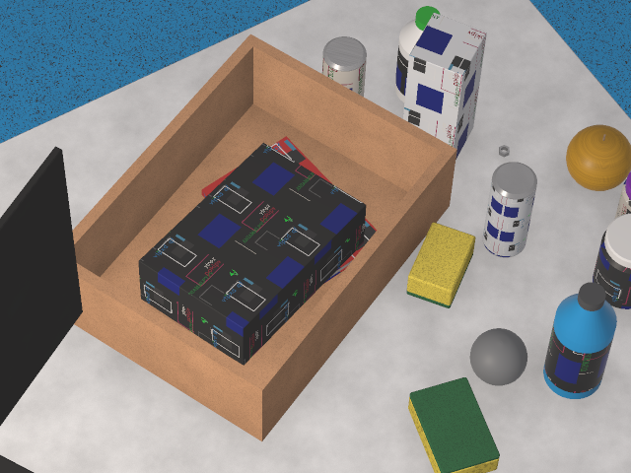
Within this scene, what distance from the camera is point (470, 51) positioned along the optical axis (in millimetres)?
2574

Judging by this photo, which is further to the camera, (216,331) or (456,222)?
(456,222)

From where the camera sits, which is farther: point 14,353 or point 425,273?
point 425,273

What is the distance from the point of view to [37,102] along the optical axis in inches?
152.78

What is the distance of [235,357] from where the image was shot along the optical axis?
250.0cm

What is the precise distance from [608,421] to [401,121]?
0.431 meters

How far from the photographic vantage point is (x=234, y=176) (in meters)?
2.581

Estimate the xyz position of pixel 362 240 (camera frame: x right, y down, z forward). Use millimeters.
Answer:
(56, 5, 2610)

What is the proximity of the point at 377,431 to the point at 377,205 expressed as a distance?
12.28 inches

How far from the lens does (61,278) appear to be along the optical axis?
2.317 meters

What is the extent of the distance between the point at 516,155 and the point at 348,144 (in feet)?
0.701

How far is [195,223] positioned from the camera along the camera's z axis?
8.322 ft

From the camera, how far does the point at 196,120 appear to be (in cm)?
262.7

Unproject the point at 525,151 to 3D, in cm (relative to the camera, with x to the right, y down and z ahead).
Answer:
(26.2, -10.7, 273.4)

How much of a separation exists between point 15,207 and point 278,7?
1944 millimetres

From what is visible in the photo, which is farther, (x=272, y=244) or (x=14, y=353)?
(x=272, y=244)

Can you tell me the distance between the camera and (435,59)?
101.03 inches
